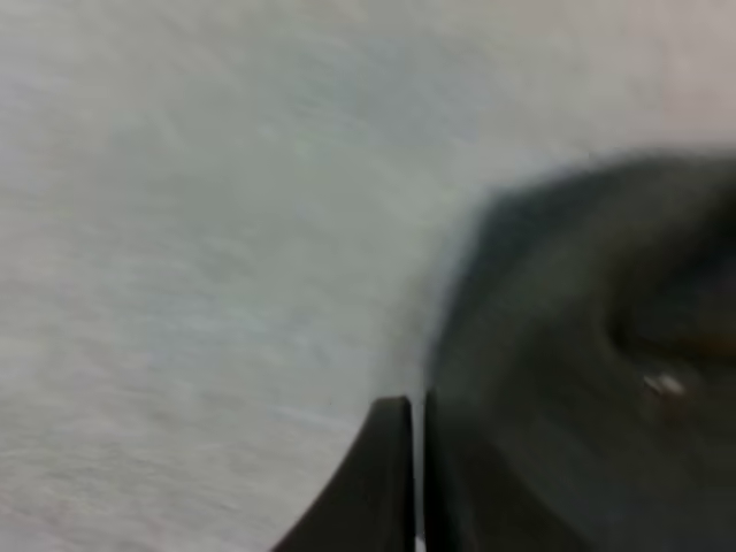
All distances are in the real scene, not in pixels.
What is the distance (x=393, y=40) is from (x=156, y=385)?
213mm

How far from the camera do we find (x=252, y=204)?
35.9 centimetres

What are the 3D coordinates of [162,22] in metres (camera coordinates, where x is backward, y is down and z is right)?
(-0.391, -0.146, -0.118)

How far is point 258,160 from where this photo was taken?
0.364 m

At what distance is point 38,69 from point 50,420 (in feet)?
0.642

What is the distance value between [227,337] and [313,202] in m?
0.080

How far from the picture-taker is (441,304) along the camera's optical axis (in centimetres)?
33.5

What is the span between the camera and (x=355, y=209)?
351 millimetres

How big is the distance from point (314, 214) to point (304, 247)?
1.8 cm

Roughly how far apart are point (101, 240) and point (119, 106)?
76mm

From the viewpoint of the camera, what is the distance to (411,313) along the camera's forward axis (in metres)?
0.336

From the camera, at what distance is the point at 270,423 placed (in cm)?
33.3

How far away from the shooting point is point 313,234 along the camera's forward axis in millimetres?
351

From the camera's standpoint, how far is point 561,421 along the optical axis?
32.2cm

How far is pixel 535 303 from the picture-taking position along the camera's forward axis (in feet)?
1.094

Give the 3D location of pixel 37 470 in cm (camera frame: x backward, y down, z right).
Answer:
(-34.3, 9.0, -16.5)

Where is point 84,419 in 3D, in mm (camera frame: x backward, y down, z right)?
(-346, 65, -143)

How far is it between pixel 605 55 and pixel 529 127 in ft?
0.170
